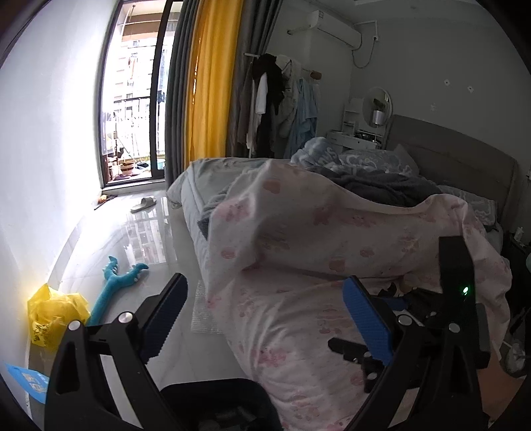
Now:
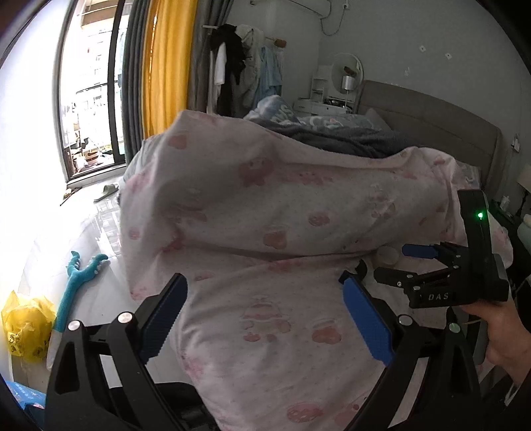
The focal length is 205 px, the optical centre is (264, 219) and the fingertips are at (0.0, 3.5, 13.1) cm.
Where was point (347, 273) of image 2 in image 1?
[383, 291]
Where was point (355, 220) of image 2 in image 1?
[390, 253]
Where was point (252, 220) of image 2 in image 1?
[321, 250]
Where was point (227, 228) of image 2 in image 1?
[304, 255]
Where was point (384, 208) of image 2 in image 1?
[411, 245]
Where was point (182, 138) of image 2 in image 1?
[275, 184]
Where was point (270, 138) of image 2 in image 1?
[335, 189]
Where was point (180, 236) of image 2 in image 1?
[261, 258]
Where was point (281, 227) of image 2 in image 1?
[342, 257]
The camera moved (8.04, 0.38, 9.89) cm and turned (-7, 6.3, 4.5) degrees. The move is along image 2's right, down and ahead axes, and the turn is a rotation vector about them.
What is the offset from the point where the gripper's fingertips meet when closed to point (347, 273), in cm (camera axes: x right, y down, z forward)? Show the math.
Match in image 1: (383, 291)
Lens distortion: too large to triangulate
Estimated depth ≈ 24.6 cm
Right of the camera ≈ 10.9 cm
Down from the camera ≈ 7.1 cm
From the fingertips = (right, down, depth) - fingertips = (10.9, 7.1, 24.6) - (0.0, 3.5, 13.1) = (10.9, 3.6, 11.5) cm
Would closing now pinch that exact spot? no
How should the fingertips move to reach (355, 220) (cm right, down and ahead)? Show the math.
Match in image 1: (390, 253)
Lens distortion: too large to triangulate
Estimated depth ≈ 26.4 cm
Right of the camera ≈ 12.6 cm
Down from the camera ≈ 0.1 cm
From the fingertips = (right, down, depth) - fingertips = (12.6, 0.1, 26.4) - (0.0, 3.5, 13.1) = (12.6, -3.4, 13.3) cm
Would closing now pinch that exact spot? no
